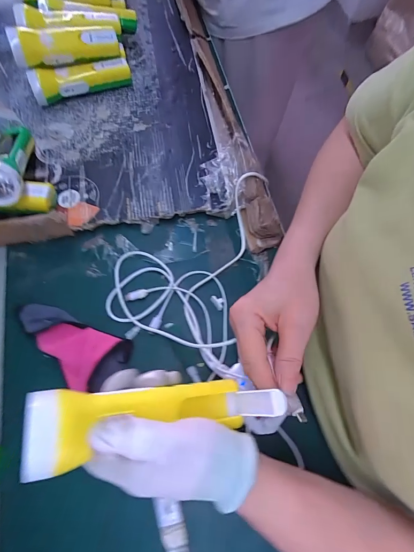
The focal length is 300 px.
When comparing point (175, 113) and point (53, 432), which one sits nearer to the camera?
point (53, 432)

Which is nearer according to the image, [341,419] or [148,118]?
[341,419]

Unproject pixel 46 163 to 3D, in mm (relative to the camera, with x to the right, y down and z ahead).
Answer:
(-257, -180, 483)

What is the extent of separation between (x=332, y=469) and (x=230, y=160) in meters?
0.427

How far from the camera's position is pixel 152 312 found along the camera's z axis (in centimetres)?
39.3

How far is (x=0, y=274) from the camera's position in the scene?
41.6 centimetres

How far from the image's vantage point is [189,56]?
22.65 inches

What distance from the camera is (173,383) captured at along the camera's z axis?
25.8cm

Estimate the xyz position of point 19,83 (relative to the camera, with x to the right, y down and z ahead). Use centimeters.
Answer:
(-34.3, -35.3, 55.1)

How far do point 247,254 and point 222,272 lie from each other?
0.148 ft

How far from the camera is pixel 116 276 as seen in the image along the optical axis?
0.413m

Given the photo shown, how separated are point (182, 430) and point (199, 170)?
377 mm

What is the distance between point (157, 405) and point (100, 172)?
375mm

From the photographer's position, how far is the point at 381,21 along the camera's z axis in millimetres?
1629

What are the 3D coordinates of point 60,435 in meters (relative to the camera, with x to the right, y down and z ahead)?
(-0.093, 0.102, 0.191)

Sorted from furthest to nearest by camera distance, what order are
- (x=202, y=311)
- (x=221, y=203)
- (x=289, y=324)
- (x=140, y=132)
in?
(x=140, y=132)
(x=221, y=203)
(x=202, y=311)
(x=289, y=324)

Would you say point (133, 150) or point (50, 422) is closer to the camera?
point (50, 422)

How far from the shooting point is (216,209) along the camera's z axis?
1.471ft

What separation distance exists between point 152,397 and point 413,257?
0.709ft

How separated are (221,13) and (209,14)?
3.0 cm

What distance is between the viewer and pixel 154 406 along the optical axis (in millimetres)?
231

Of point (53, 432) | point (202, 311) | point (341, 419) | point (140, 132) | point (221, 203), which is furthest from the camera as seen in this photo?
point (140, 132)

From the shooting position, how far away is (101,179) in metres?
0.464
